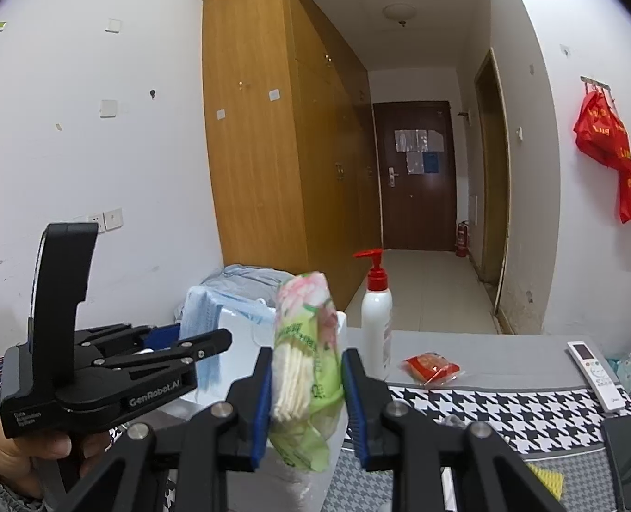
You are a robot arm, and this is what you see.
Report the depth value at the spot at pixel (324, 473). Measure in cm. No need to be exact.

20

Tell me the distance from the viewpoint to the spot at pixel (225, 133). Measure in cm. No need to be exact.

148

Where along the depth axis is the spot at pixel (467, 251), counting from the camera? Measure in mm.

3239

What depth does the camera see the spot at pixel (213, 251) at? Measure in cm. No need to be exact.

164

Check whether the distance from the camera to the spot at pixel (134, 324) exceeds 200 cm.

no

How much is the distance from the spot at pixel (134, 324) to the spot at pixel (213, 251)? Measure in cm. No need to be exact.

67

